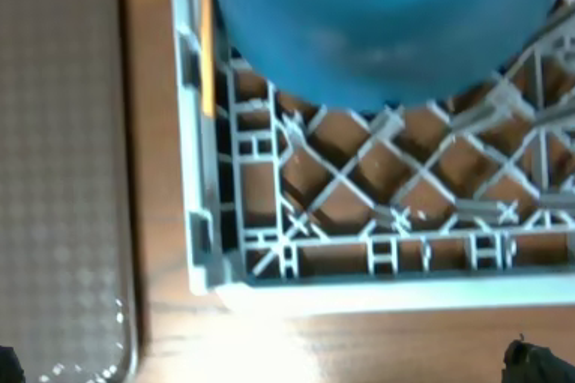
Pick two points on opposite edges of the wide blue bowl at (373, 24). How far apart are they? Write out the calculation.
Real span ≈ 16.1 cm
Edges: (225, 25), (539, 25)
Apparent span = 539 − 225 = 314 px
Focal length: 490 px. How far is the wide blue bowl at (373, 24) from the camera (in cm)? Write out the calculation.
Distance from the camera = focal length × real span / apparent span = 490 × 16.1 / 314 = 25.1 cm
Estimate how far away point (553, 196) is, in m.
0.31
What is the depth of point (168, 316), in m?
0.36
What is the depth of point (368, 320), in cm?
34.4
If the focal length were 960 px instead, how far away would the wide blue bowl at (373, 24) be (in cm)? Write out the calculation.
Distance from the camera = focal length × real span / apparent span = 960 × 16.1 / 314 = 49.2 cm
